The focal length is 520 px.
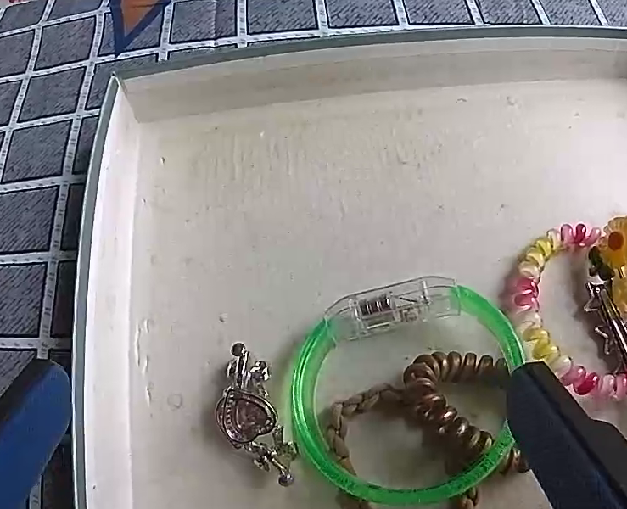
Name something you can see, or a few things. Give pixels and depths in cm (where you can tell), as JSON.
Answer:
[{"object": "green bangle", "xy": [405, 398]}, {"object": "white tray", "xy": [112, 313], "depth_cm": 18.5}]

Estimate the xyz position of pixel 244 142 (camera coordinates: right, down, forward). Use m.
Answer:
(-0.030, -0.050, 0.227)

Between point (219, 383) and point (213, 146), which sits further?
point (213, 146)

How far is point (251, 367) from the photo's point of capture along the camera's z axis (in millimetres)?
183

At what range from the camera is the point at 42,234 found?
215 mm

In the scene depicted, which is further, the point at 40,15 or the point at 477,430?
the point at 40,15

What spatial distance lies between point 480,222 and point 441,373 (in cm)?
6.7

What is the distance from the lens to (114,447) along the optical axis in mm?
164

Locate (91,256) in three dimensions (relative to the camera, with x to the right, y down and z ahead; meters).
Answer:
(-0.079, 0.002, 0.176)

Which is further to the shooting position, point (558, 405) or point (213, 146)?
point (213, 146)

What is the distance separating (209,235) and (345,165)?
2.52 inches

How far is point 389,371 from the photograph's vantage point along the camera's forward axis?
0.182 metres

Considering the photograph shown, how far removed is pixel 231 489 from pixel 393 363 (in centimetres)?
7.2

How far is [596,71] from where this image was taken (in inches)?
9.12

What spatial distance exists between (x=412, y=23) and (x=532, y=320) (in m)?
0.170

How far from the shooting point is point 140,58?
256 mm

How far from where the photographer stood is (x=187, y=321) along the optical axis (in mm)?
194

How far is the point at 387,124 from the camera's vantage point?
0.227 meters
